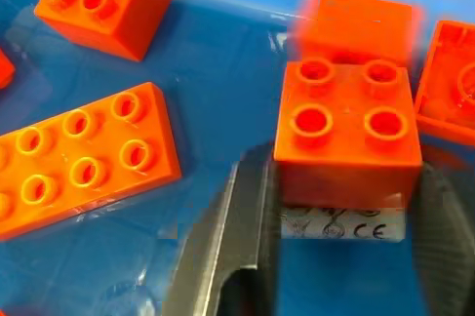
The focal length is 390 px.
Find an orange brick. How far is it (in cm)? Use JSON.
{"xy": [105, 151], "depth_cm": 10.9}
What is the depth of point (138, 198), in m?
0.11
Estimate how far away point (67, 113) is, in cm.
11.1
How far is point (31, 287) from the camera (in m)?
0.11
